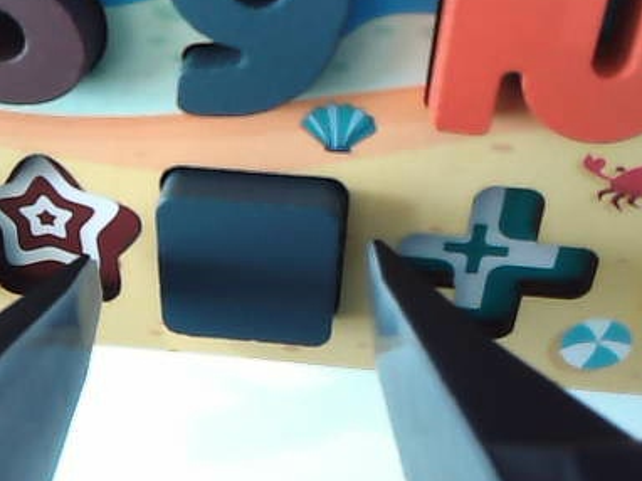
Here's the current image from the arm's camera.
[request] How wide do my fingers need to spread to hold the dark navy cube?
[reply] 0.032 m
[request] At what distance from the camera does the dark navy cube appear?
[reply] 0.133 m
